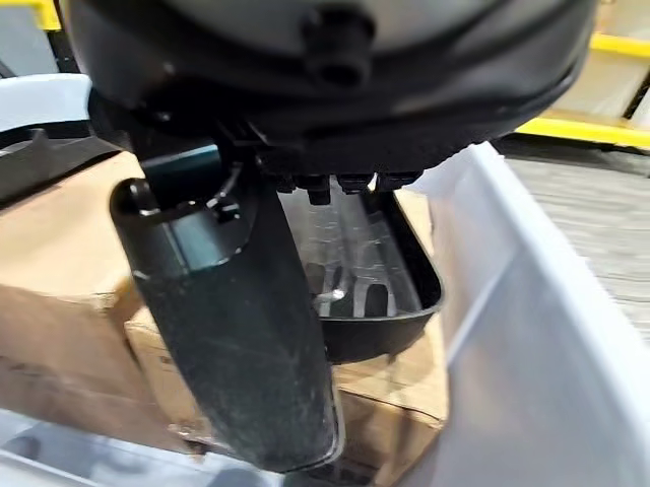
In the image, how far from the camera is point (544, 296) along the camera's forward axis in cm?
12.4

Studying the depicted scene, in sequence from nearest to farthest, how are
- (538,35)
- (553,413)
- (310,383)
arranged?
1. (538,35)
2. (310,383)
3. (553,413)

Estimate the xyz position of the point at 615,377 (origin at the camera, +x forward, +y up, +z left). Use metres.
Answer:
(0.089, -0.037, -0.085)

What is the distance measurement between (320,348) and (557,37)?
7.7 cm

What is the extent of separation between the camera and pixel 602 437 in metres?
0.088

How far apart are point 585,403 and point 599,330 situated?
2.4 centimetres

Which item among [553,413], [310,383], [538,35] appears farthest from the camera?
[553,413]

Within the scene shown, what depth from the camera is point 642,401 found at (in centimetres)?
8.1

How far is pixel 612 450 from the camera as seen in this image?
0.274 feet

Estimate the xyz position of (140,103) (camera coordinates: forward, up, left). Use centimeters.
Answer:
(5.5, 2.7, 3.3)

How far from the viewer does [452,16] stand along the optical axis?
0.140ft

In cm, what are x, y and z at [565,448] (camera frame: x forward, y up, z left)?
(10.1, -6.5, -7.9)

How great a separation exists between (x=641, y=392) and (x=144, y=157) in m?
0.134

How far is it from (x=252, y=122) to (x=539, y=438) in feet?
0.466

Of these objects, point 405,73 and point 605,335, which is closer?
point 405,73

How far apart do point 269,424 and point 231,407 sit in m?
0.013

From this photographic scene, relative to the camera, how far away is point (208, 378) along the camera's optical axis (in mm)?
67

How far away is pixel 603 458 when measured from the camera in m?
0.086

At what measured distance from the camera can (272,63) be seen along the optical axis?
4.6cm

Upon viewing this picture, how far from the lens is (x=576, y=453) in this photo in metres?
0.096

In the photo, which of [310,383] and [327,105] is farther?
[310,383]
